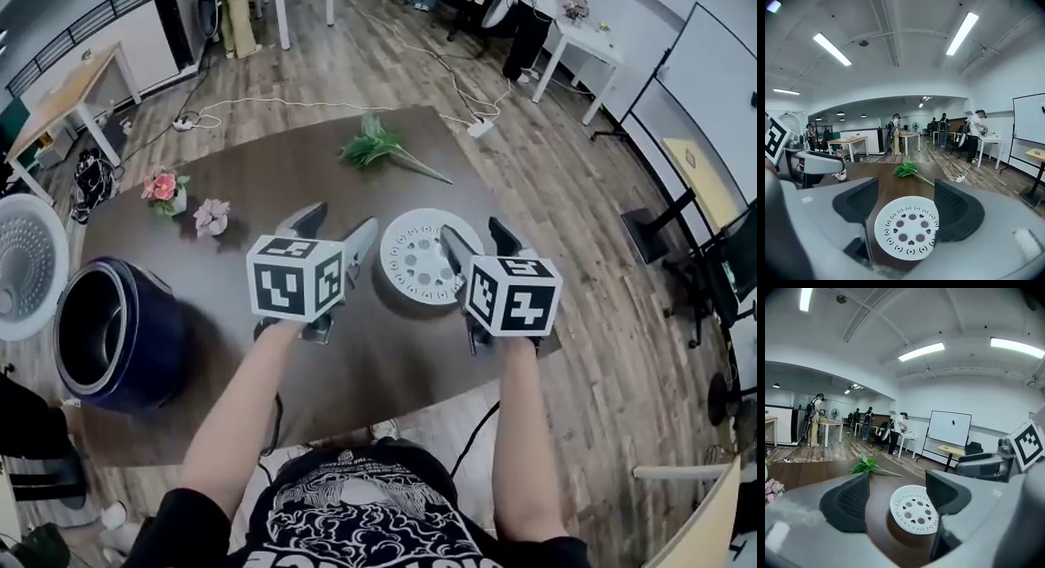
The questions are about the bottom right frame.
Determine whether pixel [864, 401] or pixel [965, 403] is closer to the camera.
Pixel [965, 403]

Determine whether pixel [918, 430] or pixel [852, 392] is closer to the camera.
Pixel [918, 430]

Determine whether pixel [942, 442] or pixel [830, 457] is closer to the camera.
Pixel [830, 457]

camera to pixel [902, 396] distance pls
351 centimetres

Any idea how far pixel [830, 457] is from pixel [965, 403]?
380 centimetres

